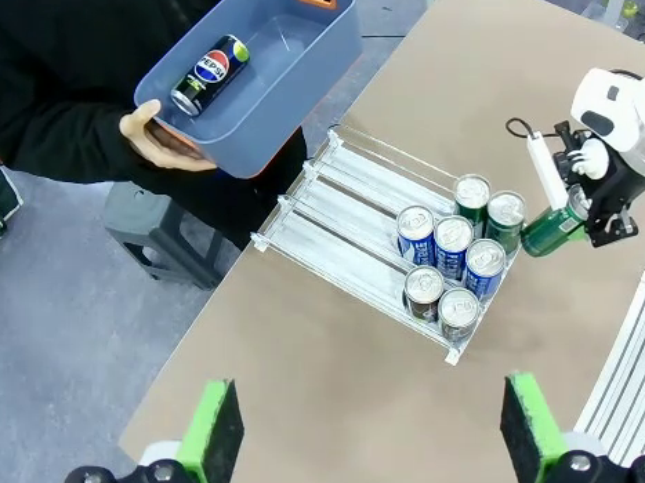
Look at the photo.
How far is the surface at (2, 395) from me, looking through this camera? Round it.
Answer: 182 cm
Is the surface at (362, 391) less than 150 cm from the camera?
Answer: Yes
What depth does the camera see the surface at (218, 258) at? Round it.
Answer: 186 cm
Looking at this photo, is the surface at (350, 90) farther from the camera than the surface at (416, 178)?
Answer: Yes
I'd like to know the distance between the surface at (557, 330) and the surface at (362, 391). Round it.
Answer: 31 cm
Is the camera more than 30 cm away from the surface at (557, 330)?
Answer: Yes
